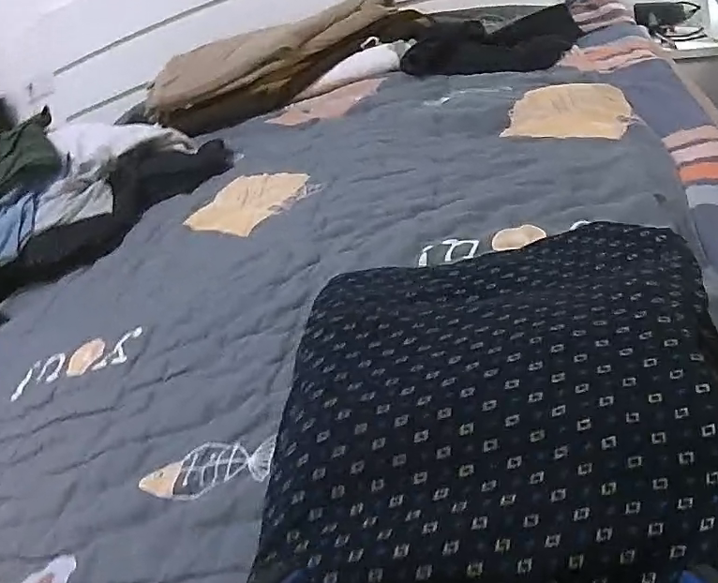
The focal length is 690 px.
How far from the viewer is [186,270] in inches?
37.28

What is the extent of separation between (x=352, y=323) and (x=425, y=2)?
1.554 meters

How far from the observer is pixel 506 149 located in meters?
0.959

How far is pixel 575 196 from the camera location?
0.772 m

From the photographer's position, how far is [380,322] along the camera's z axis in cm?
36.1

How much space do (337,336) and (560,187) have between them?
52.4cm

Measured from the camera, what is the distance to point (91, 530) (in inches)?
21.48

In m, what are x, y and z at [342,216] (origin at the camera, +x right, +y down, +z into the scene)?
(-0.023, -0.098, 0.912)

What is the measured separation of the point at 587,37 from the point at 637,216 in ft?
3.115

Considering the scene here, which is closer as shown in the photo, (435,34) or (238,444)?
(238,444)

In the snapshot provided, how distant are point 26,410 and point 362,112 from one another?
0.853 metres

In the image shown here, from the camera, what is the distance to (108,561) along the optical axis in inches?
19.72

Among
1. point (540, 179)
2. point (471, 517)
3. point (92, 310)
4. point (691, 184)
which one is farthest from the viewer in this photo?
point (92, 310)

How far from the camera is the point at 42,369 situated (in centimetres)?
85.1

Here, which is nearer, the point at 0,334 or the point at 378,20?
the point at 0,334

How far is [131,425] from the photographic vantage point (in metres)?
0.664

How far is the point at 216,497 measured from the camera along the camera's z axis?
52.0 cm

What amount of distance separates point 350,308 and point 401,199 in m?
0.534

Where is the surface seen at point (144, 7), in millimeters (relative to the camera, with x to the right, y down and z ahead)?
(-642, -831, 1858)

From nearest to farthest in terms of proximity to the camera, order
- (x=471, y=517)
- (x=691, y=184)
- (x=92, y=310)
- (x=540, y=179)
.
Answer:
(x=471, y=517)
(x=691, y=184)
(x=540, y=179)
(x=92, y=310)

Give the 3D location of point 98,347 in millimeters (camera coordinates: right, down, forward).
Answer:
(-331, 59, 843)

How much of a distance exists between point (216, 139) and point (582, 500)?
52.71 inches

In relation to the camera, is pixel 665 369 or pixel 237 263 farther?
pixel 237 263
